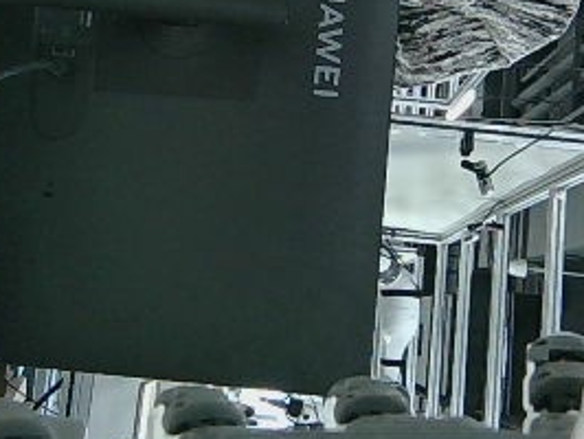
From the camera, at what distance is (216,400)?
0.601ft

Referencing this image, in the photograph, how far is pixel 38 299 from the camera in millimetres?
746

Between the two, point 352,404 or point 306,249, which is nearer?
point 352,404

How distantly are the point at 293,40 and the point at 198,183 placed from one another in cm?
12.3

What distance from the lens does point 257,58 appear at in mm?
729

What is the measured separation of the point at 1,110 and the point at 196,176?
0.15m

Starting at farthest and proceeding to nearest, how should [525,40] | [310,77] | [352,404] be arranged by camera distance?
[525,40] > [310,77] > [352,404]

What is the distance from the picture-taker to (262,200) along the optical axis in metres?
0.73

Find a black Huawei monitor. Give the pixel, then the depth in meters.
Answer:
(174, 36), 0.733 meters

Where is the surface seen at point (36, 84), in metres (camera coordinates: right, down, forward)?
(-0.188, -0.099, 0.744)

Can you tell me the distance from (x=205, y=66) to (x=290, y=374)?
0.23 metres

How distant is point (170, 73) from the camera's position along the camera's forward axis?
73.4 cm

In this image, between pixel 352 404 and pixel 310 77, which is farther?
pixel 310 77

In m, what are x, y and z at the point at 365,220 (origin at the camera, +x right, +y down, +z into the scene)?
(0.052, 0.001, 0.727)

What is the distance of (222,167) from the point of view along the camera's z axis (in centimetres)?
73.1

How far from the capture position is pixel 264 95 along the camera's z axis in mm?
729

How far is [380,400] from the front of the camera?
186mm

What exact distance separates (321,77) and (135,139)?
5.60 inches
